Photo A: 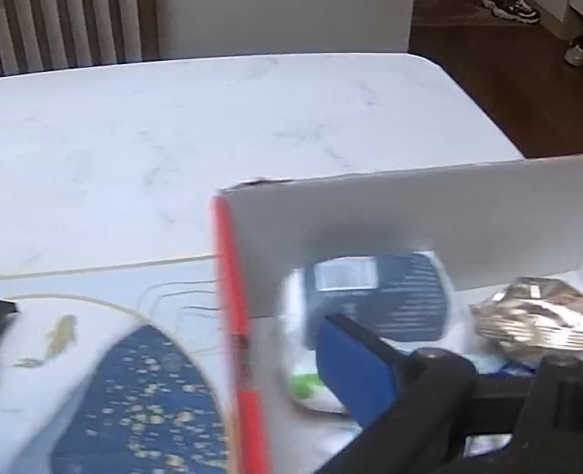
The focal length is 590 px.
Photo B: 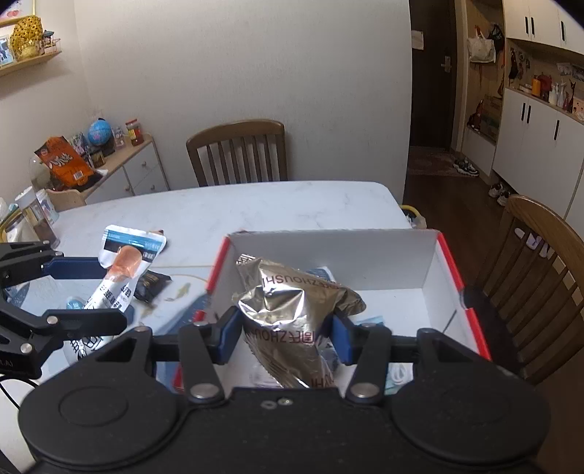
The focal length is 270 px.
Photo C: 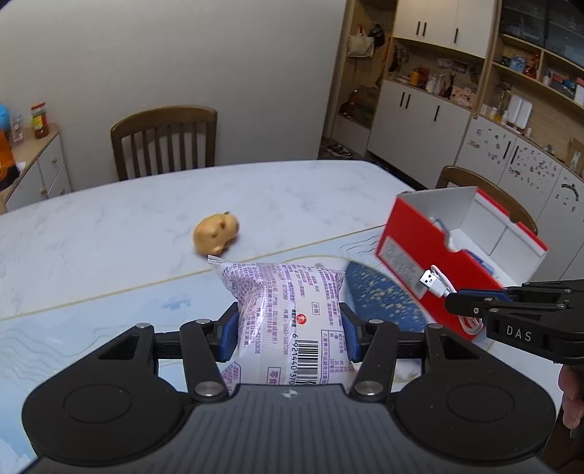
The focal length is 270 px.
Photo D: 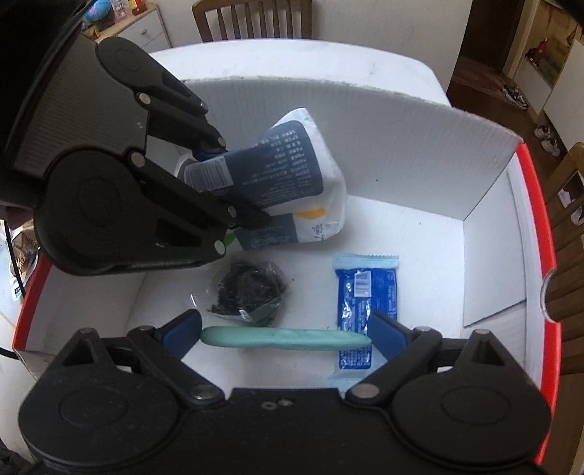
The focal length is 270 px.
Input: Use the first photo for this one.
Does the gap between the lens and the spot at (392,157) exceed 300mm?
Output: Yes.
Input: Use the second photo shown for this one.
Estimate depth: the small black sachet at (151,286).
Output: 416mm.
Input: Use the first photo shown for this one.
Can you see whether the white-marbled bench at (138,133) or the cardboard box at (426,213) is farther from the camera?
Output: The white-marbled bench.
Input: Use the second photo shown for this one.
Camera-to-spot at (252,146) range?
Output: 1246mm.
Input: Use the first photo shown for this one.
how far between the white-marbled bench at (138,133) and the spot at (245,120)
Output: 102mm.
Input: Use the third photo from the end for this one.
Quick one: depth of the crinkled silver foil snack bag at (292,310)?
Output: 130mm.
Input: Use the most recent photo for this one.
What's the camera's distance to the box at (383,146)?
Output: 177mm.
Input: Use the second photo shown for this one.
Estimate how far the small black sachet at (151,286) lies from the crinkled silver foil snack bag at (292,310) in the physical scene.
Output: 368mm.
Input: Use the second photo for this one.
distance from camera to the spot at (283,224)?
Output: 550mm.
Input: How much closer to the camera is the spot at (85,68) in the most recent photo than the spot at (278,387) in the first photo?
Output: 285mm.
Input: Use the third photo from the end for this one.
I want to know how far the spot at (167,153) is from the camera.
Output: 1296mm.
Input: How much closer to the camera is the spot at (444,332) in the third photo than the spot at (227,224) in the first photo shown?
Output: 220mm.
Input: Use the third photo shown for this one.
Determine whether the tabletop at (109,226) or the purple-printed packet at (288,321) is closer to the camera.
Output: The purple-printed packet.
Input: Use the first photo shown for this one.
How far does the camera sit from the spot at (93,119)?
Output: 548mm.
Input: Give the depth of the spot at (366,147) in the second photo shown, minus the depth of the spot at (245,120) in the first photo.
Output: 670mm.
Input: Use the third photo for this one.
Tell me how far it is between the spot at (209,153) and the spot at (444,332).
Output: 1196mm.
